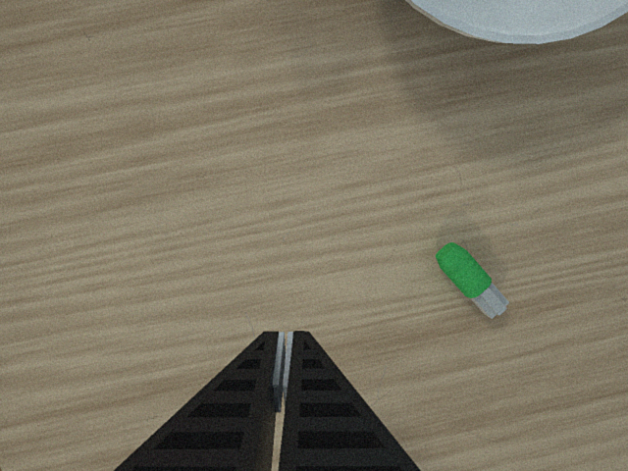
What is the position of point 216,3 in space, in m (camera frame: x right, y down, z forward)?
(-0.044, -0.104, 0.168)

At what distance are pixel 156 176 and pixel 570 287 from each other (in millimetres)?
214

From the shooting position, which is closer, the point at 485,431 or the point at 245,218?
the point at 245,218

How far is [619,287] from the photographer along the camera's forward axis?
0.20 metres

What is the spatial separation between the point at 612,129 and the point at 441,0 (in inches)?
4.24

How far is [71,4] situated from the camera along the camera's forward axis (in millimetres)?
164

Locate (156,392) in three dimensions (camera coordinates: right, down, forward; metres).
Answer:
(-0.078, 0.078, 0.184)

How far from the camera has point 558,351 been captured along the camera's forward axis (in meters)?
0.20

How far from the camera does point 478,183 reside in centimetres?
18.5

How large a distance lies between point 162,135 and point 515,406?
0.738 ft

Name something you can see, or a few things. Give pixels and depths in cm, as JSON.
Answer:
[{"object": "plug", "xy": [471, 279], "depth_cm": 17.6}]

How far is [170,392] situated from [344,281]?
102 mm

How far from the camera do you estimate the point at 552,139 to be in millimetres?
185

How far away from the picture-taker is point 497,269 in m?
0.19

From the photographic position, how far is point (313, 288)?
185 mm

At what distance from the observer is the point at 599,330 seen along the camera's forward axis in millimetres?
198

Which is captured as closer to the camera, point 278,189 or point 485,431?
point 278,189
